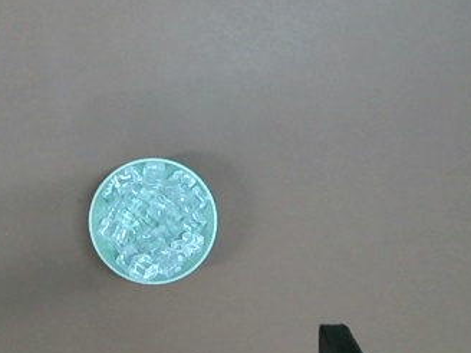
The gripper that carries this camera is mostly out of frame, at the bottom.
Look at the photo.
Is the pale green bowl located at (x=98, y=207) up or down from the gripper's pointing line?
down

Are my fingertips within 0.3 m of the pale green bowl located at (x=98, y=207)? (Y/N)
N

